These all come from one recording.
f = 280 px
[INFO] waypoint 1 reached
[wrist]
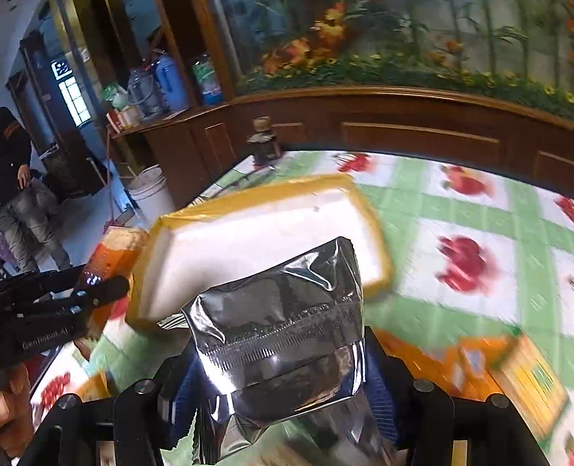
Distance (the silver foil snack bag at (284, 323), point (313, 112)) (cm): 121
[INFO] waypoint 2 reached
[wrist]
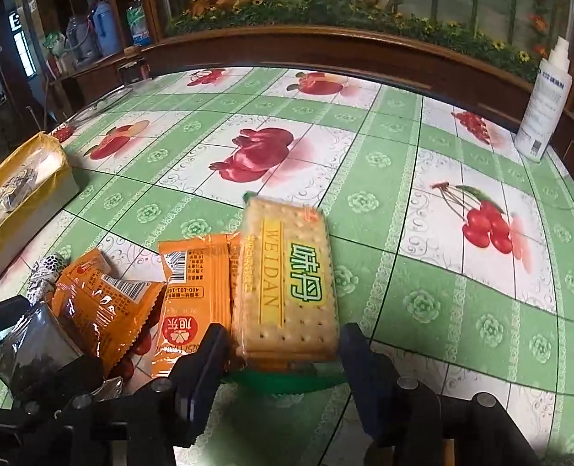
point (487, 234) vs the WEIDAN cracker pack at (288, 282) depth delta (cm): 5
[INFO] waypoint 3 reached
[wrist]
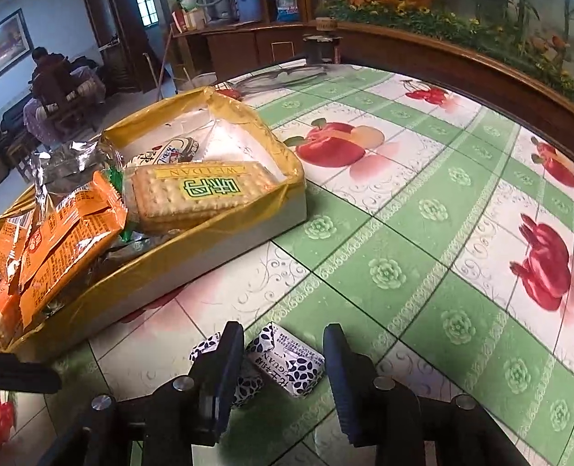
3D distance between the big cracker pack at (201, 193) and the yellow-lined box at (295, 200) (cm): 5
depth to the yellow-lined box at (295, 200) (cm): 16
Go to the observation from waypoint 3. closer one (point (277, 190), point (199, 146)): point (277, 190)
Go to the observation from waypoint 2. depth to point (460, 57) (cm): 69
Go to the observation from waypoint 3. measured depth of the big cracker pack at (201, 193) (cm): 14
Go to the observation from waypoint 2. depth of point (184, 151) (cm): 26
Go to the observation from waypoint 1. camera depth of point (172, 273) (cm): 36
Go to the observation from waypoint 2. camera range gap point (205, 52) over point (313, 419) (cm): 93
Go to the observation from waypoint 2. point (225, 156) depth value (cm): 24
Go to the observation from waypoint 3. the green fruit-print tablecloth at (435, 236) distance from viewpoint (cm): 17
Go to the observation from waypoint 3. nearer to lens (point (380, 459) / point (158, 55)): point (380, 459)
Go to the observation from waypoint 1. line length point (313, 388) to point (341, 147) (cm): 52
